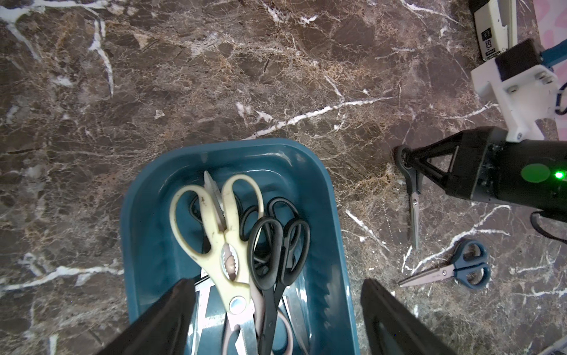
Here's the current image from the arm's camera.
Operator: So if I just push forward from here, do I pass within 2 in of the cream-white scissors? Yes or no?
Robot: No
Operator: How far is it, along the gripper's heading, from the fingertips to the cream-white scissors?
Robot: I'd say 2.6 in.
